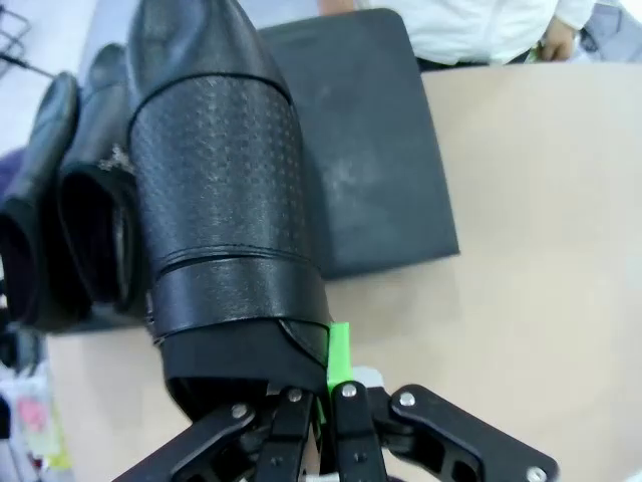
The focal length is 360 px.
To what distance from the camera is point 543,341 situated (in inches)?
13.43

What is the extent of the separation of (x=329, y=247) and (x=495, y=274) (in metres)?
0.188

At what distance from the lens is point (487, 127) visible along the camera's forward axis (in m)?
0.398

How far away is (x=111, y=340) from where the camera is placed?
1.273 ft

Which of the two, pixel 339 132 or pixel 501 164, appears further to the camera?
pixel 501 164

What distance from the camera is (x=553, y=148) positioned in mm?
385

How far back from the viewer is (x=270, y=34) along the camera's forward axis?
0.320 meters

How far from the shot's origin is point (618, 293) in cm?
33.9

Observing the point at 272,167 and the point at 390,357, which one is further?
the point at 390,357

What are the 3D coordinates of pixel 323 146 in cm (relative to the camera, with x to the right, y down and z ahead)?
(0.1, -8.9, 31.5)

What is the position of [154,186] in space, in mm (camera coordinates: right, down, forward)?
(-59, -21, 118)

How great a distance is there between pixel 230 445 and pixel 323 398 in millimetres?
35

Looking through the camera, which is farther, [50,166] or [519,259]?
[519,259]

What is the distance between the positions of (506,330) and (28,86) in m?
2.795

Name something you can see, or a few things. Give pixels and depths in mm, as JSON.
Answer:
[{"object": "stand", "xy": [371, 152], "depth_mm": 314}]

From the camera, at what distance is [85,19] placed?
1.767 meters

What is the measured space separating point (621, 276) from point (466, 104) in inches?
11.56

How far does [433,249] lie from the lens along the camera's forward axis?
1.026 ft
